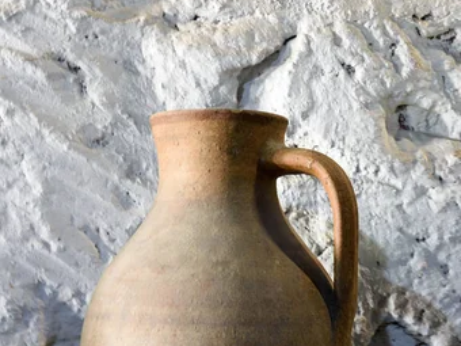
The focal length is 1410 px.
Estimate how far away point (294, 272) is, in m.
1.04
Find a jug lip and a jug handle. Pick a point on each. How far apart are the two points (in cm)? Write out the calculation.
Jug lip: at (214, 116), depth ≈ 105.9 cm
Jug handle: at (341, 220), depth ≈ 105.8 cm
Gap across the image ≈ 12.3 cm
Depth gap = 105.9 - 105.8 = 0.1 cm
Total distance = √(gap across the image² + depth gap²) = √(12.3² + 0.1²) = 12.3 cm
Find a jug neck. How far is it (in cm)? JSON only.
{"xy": [212, 151], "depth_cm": 106.3}
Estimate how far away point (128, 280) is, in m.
1.04
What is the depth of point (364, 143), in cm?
120.4
